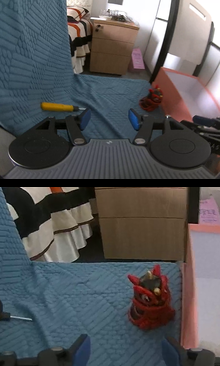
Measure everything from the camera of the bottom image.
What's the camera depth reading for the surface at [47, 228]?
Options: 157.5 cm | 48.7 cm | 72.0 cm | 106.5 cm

72.0 cm

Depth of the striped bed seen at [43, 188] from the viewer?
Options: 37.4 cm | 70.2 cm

70.2 cm

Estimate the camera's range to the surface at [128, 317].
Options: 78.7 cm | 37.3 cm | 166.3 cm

37.3 cm

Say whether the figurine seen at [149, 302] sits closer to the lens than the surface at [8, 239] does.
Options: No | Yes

Yes

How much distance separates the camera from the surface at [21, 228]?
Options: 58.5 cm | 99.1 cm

58.5 cm

